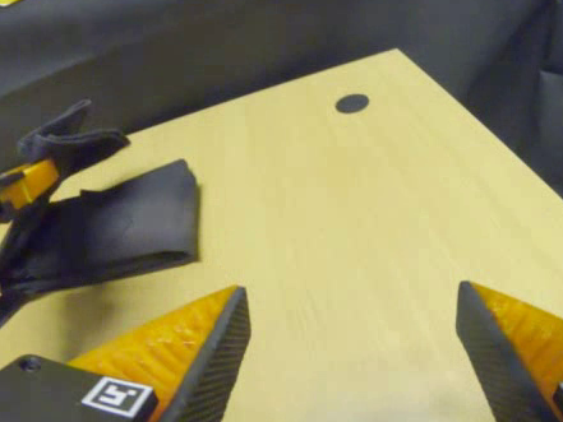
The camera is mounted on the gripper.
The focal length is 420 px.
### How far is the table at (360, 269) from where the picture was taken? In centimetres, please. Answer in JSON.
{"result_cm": 39.3}

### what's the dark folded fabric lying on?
the light wood-look table

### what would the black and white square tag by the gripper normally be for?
visual tracking or identification

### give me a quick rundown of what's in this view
A light wood-look table with a dark folded piece of fabric on the left, part of it raised near an orange gripper-like part. Two orange and black gripper fingers reach in from the bottom, one with a black and white square marker beside it. The background is covered in dark material.

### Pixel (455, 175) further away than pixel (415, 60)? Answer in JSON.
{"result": false}

